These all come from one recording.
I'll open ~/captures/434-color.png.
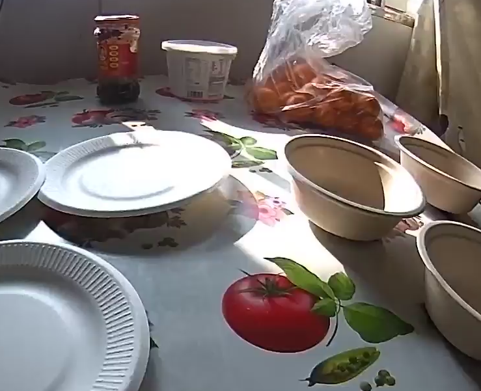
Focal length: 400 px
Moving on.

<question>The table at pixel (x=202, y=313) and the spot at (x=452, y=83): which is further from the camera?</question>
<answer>the spot at (x=452, y=83)</answer>
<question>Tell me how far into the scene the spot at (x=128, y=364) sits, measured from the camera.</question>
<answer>roughly 173 millimeters</answer>
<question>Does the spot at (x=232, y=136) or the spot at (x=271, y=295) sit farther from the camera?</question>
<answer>the spot at (x=232, y=136)</answer>
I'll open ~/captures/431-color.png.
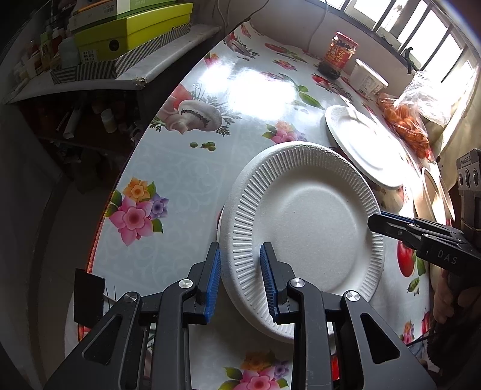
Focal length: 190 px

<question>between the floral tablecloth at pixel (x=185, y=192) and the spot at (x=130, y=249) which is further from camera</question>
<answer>the floral tablecloth at pixel (x=185, y=192)</answer>
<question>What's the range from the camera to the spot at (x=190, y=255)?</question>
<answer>roughly 133 millimeters</answer>
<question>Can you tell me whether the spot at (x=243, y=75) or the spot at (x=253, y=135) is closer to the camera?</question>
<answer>the spot at (x=253, y=135)</answer>
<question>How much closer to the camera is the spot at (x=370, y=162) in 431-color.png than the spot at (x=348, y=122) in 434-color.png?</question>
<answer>349 millimeters</answer>
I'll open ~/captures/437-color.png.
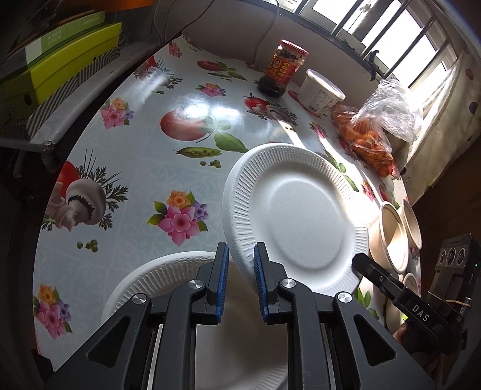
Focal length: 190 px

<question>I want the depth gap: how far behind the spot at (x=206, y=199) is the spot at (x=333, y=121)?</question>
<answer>roughly 250 millimeters</answer>
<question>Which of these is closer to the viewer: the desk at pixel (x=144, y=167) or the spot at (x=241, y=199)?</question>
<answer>the spot at (x=241, y=199)</answer>
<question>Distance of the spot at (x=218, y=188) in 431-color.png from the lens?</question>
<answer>roughly 161 millimeters</answer>
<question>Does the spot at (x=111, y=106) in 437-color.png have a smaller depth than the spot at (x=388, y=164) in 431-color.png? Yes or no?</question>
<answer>yes</answer>
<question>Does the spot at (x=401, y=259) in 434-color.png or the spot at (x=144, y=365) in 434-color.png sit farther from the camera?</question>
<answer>the spot at (x=401, y=259) in 434-color.png</answer>
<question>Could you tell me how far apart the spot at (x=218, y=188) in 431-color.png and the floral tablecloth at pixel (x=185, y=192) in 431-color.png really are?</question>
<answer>roughly 29 millimeters</answer>
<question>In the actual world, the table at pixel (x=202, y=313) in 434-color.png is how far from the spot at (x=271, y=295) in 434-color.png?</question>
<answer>roughly 49 millimeters</answer>
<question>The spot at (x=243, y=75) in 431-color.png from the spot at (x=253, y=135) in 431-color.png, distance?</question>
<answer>roughly 142 millimeters</answer>
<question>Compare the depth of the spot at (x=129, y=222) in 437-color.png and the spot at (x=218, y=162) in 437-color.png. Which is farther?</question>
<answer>the spot at (x=218, y=162) in 437-color.png</answer>
